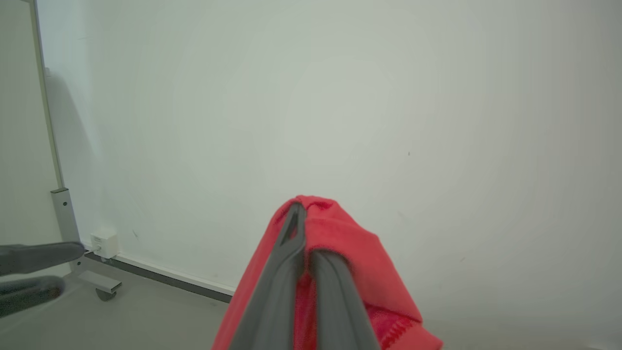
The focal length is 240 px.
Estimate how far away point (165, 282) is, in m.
0.895
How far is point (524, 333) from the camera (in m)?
0.595
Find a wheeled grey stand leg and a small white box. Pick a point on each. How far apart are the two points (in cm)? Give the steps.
Wheeled grey stand leg: pixel (96, 285), depth ≈ 76.3 cm
Small white box: pixel (104, 243), depth ≈ 86.7 cm
Difference in the image plane ≈ 13.4 cm
Depth difference = 86.7 − 76.3 = 10.4 cm
Total distance = √(difference in the image plane² + depth difference²) = √(13.4² + 10.4²) = 17.0 cm
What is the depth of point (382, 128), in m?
0.555
